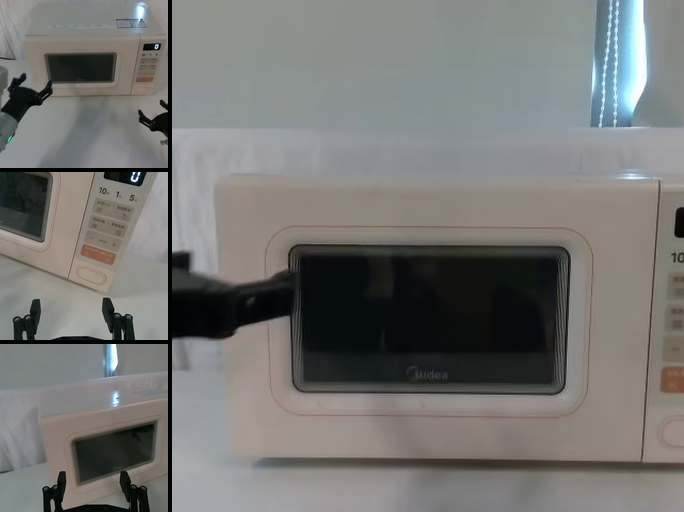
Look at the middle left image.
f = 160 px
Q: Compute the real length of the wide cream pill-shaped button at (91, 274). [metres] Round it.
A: 0.06
